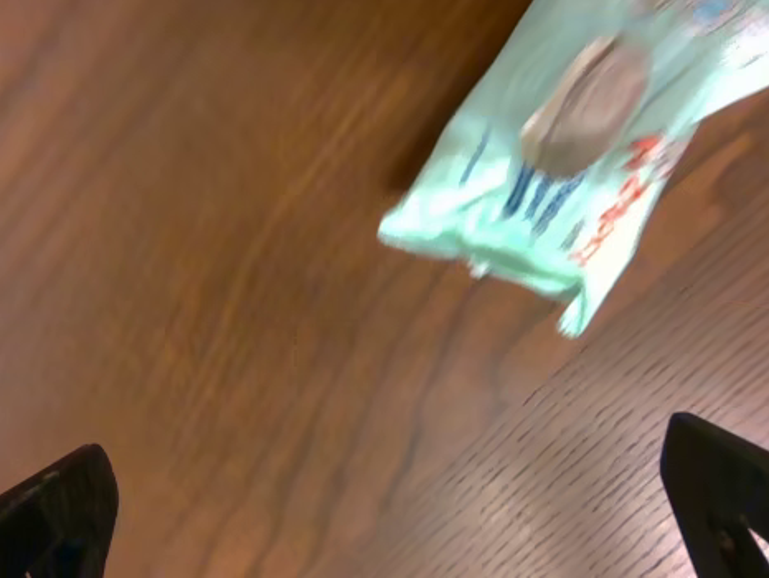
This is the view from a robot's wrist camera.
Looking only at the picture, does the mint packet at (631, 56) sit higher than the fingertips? yes
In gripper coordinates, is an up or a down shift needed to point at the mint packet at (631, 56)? up
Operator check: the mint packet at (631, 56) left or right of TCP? right
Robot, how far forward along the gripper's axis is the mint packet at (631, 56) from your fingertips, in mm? 93
